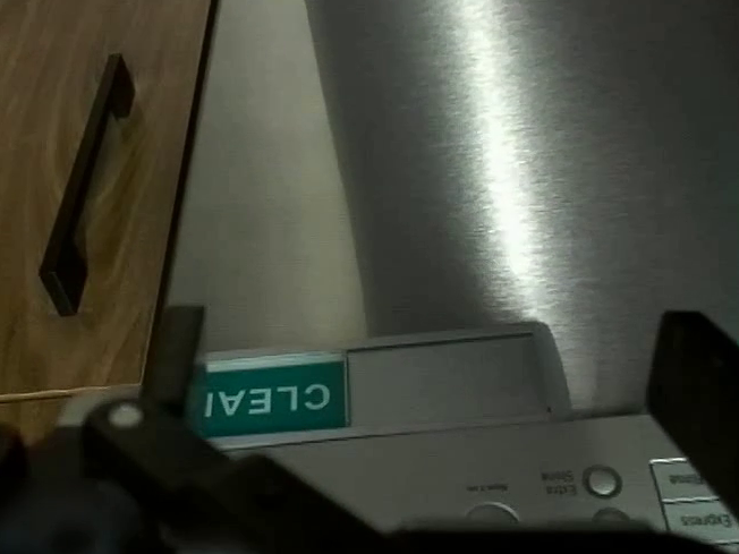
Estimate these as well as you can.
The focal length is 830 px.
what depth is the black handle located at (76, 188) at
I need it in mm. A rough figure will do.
about 468 millimeters
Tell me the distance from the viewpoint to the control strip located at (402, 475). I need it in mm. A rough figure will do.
about 328 millimeters
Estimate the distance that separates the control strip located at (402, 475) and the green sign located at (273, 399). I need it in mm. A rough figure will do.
about 67 millimeters
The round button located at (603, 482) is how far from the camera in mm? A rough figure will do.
about 318 millimeters
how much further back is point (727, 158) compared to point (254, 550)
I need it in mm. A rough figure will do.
about 365 millimeters
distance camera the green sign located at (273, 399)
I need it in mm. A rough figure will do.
about 359 millimeters
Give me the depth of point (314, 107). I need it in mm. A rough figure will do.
about 523 millimeters
